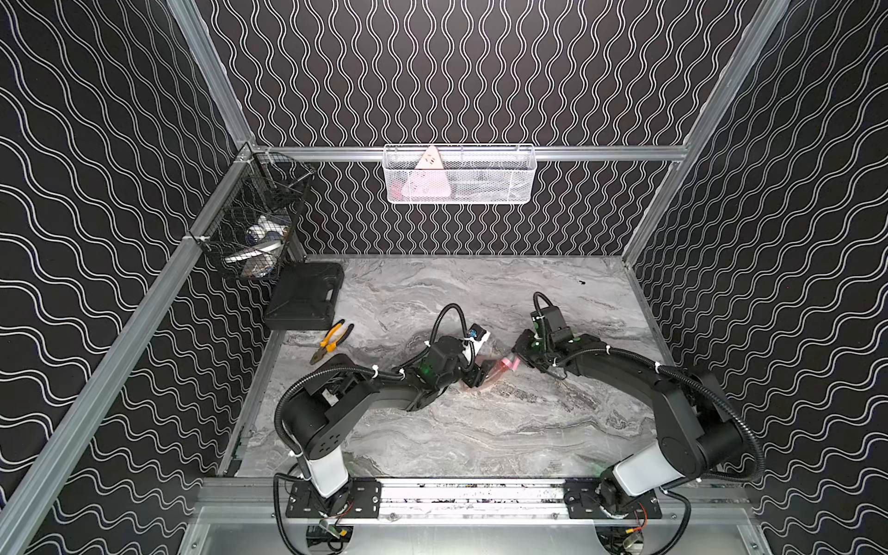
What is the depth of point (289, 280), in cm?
109.2
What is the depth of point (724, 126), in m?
0.844
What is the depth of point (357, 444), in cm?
84.0
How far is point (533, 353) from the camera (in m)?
0.806
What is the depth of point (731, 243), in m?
0.804
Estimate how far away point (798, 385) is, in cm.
64.4
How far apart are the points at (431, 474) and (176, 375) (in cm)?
57.9
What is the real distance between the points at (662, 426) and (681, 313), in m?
0.637
